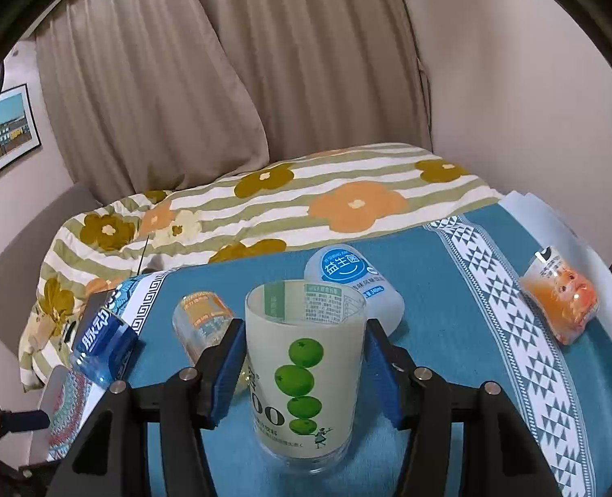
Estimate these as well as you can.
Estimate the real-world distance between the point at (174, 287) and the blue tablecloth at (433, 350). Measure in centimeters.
32.8 centimetres

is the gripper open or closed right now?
it's closed around a cup.

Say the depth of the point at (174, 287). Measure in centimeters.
31.8 centimetres

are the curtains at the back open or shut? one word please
shut

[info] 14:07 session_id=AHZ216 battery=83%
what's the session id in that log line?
the session id is AHZ216.

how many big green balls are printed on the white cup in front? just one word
four

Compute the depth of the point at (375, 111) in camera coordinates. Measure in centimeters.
120.1 centimetres

